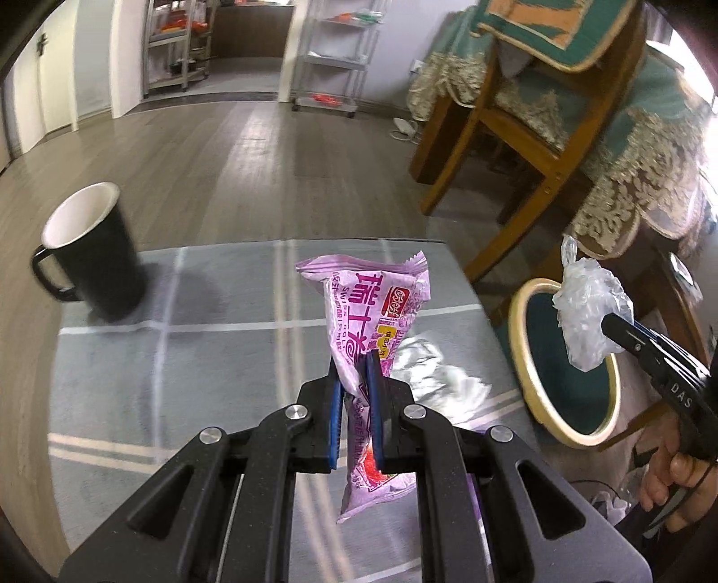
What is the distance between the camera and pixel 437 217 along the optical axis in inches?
33.69

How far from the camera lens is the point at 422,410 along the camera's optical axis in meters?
0.079

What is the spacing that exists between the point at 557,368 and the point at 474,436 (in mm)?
490

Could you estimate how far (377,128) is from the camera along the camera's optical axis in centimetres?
124.8

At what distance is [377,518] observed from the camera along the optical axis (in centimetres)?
16.7

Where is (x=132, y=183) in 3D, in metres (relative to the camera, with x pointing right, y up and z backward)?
(-0.744, 0.366, -0.637)

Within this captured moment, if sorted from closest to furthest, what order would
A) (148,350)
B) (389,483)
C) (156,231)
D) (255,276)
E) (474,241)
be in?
1. (389,483)
2. (148,350)
3. (255,276)
4. (156,231)
5. (474,241)

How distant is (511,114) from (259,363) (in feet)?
2.456

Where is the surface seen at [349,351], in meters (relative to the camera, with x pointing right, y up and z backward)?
(-0.003, -0.024, -0.111)

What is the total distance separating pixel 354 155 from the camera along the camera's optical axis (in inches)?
38.67

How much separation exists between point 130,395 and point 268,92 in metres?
1.859

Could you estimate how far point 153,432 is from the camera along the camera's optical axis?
0.159m

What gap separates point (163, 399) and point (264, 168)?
0.805m

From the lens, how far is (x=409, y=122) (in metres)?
1.384

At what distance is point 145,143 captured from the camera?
79.7 cm

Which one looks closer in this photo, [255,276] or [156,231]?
[255,276]

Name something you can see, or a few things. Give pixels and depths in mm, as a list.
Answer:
- pink snack wrapper (373,305): 119 mm
- grey checked table (135,359): 188 mm

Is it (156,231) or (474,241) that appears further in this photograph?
(474,241)
